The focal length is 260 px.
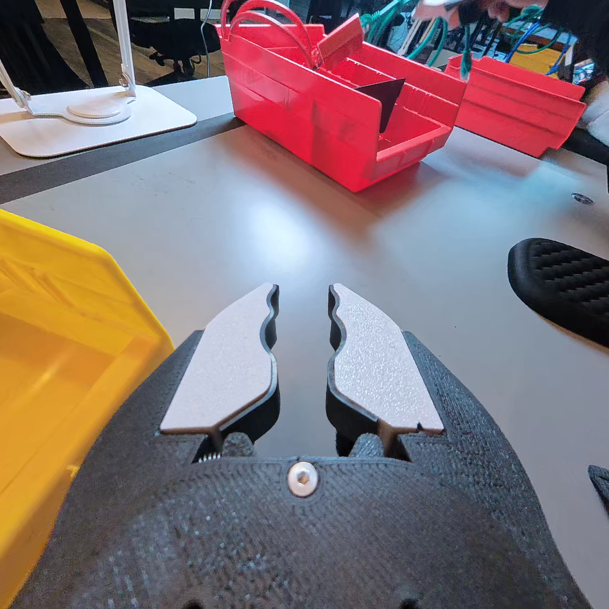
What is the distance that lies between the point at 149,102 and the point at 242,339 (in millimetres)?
502

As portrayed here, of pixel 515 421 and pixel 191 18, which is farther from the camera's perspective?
pixel 191 18

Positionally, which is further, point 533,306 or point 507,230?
point 507,230

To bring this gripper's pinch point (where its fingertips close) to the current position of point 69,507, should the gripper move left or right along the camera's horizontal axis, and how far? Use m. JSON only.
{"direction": "left", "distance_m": 0.045}

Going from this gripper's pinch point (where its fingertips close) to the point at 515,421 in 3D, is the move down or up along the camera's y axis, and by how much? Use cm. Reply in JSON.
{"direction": "down", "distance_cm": 9.6}

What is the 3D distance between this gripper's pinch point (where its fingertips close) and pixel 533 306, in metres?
0.259

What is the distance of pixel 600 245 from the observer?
351 mm

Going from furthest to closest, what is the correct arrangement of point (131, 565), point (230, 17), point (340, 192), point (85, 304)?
point (230, 17) > point (340, 192) > point (85, 304) > point (131, 565)

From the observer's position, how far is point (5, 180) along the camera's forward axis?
25.9 centimetres

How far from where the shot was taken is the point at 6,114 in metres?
0.320

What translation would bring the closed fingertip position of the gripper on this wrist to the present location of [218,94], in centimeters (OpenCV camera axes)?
(-15.8, -37.7, 32.5)

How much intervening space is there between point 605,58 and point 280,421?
0.493 metres

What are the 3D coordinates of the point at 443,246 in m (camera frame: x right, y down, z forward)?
(0.165, -0.069, 0.303)

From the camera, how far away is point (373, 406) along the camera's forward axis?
0.068 m

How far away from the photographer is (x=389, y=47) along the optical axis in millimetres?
3865

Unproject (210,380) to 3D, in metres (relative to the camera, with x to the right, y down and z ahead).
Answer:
(-0.027, 0.022, 0.075)

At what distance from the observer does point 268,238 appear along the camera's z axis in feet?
0.877

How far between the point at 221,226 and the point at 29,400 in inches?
7.70

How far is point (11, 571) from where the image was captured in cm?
9.2

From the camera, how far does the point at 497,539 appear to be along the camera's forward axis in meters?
0.043

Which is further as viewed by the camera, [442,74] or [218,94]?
[218,94]

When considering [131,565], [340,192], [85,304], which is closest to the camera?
[131,565]

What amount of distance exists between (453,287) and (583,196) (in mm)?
407

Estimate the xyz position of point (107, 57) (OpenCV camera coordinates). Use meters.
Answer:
(-1.851, -2.318, 2.395)

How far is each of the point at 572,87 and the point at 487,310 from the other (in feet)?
2.436

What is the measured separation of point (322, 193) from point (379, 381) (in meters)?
0.306

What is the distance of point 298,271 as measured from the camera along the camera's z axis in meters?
0.247
